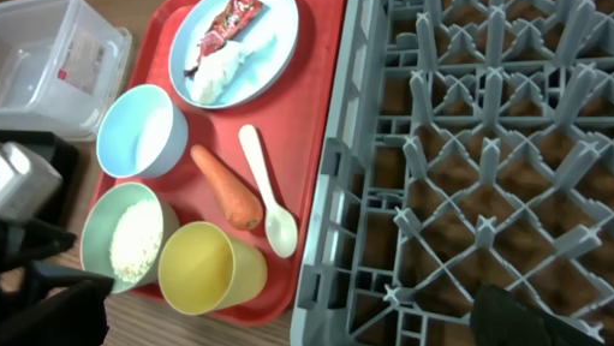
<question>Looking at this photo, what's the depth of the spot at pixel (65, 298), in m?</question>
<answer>0.079 metres.</answer>
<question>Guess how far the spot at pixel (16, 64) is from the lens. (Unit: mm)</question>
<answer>684 millimetres.</answer>
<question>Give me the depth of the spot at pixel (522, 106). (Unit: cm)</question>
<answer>33.9 centimetres.</answer>
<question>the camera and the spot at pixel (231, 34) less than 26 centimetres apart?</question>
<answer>No.</answer>
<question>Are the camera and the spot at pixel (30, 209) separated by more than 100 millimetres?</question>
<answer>Yes.</answer>
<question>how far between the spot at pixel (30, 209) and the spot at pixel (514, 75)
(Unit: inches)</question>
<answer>15.2 inches.</answer>
